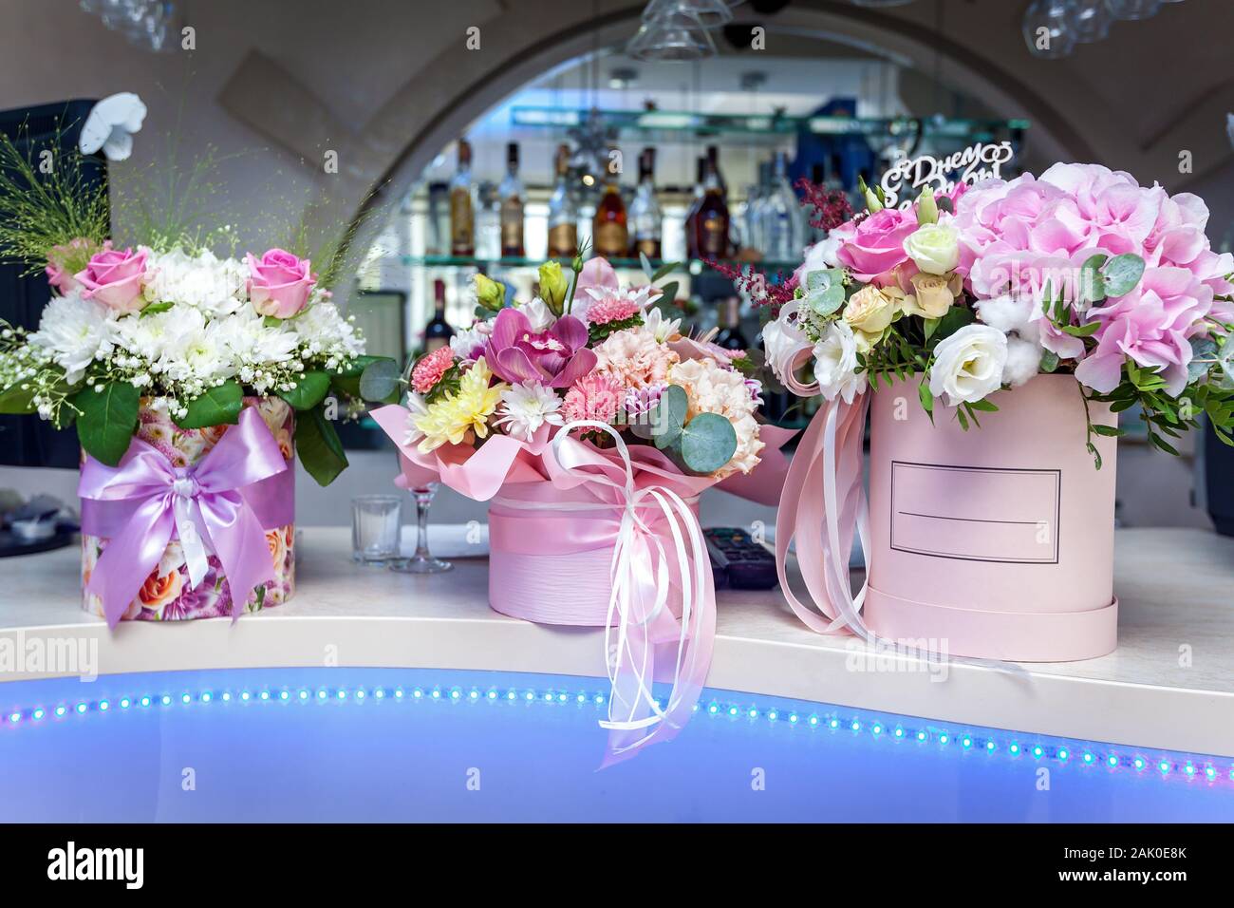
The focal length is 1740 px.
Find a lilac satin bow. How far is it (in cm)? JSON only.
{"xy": [181, 514], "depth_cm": 157.0}
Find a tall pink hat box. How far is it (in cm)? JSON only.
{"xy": [992, 525], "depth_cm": 145.2}
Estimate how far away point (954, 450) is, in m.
1.46
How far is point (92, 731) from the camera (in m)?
1.54
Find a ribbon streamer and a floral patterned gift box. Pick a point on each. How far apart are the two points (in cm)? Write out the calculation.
Ribbon streamer: at (646, 595), depth ≈ 151.2 cm
Floral patterned gift box: at (173, 561), depth ≈ 159.0 cm
Gap in the image plane ≈ 43.3 cm
Depth gap = 159.0 - 151.2 = 7.8 cm
Straight-line distance = sqrt(gap in the image plane^2 + depth gap^2) = sqrt(43.3^2 + 7.8^2) = 44.0 cm
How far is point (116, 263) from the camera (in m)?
1.55
